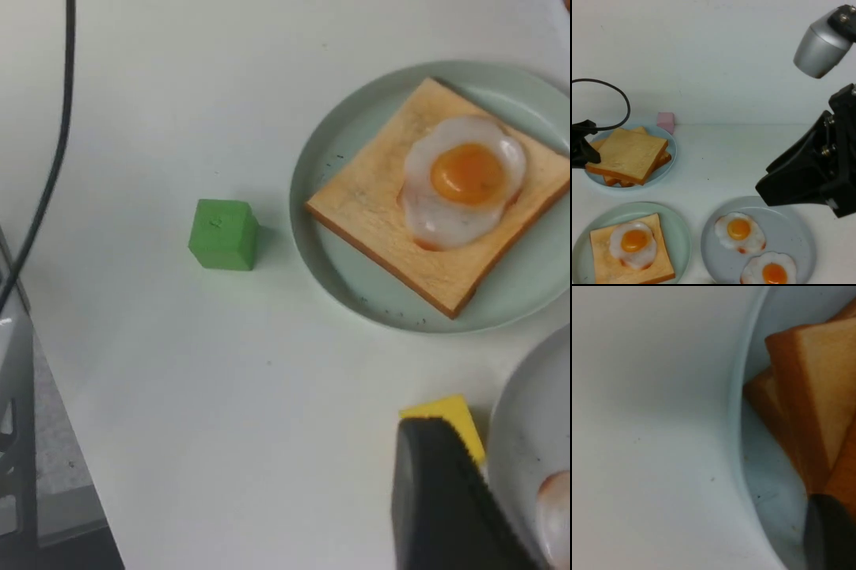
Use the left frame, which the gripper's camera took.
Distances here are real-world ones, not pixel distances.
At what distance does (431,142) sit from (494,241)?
7.5cm

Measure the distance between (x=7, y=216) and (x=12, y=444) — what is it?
17.8cm

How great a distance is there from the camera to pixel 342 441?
0.420 meters

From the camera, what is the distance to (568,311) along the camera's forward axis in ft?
1.389

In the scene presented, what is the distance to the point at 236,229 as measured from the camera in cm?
44.7

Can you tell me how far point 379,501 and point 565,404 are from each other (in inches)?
4.47

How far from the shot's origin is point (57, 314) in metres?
0.491

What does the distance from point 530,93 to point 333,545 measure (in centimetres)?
29.8

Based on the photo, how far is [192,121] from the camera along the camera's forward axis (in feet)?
1.733

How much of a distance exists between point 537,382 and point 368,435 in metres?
0.097

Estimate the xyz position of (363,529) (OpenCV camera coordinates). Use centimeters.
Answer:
(4.3, 13.6, 40.0)

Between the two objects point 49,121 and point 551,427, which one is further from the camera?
point 49,121

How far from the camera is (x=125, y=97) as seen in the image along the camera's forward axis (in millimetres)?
549

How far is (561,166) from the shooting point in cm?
43.7

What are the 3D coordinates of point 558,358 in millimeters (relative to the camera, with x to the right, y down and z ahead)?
(149, 40, 407)

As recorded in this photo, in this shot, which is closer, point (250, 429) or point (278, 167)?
point (250, 429)

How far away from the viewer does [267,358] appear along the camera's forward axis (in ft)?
1.470

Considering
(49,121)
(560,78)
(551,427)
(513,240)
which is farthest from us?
(49,121)

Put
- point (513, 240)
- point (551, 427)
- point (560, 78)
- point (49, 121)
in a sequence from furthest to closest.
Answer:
point (49, 121) → point (560, 78) → point (513, 240) → point (551, 427)

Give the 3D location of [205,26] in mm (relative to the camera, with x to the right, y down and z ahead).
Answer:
(-62, -200, 559)

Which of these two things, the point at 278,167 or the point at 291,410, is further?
the point at 278,167

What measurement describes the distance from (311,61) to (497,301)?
0.729 feet

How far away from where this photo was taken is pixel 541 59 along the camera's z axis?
0.487m
